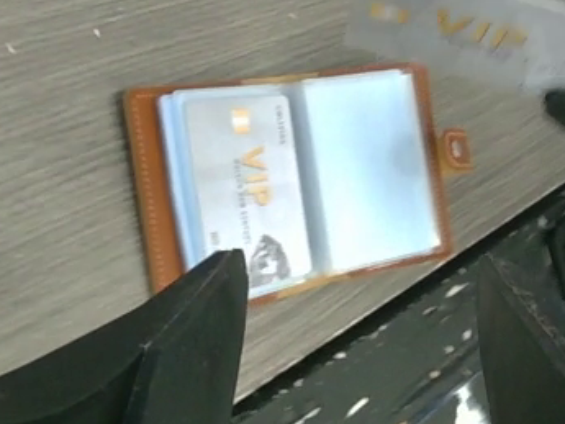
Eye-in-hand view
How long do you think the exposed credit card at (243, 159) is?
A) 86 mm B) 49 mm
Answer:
A
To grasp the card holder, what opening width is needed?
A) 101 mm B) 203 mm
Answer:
A
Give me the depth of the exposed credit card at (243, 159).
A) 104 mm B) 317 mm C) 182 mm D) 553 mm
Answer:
B
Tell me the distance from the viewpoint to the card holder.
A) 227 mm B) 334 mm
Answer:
B
